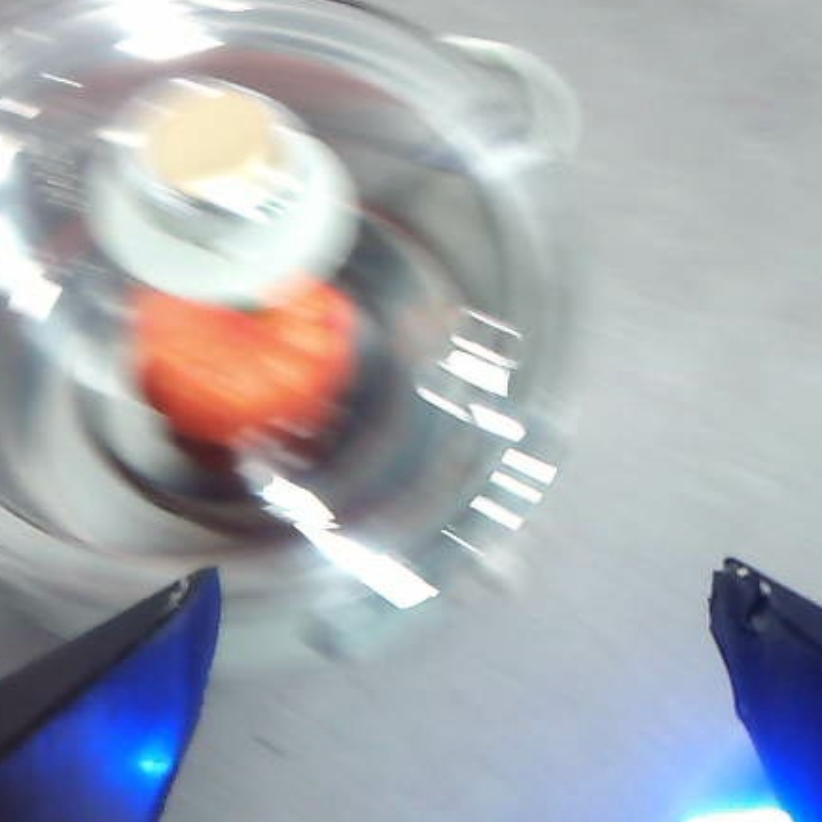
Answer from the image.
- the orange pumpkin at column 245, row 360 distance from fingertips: 20 centimeters
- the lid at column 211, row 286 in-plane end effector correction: 8 centimeters to the left and 2 centimeters up
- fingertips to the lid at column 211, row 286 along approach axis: 14 centimeters
